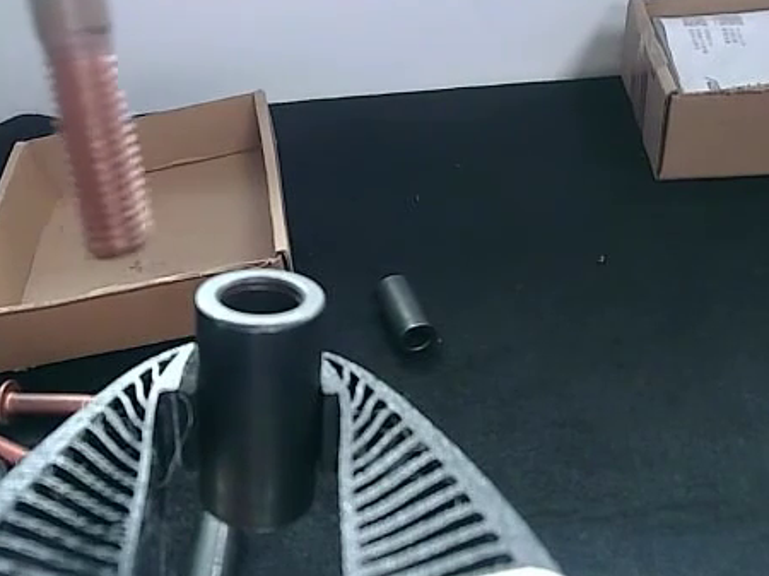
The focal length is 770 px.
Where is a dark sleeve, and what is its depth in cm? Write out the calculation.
Pixel: (260, 409)
Edges: (260, 270), (260, 532)
Apparent span = 532 - 270 = 262 px
True span: about 4.2 cm
Depth = focal length * true span / apparent span = 770 * 4.2 / 262 = 12.3 cm
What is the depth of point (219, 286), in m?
0.12
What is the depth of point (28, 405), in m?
0.35
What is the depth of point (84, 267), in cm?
44.1
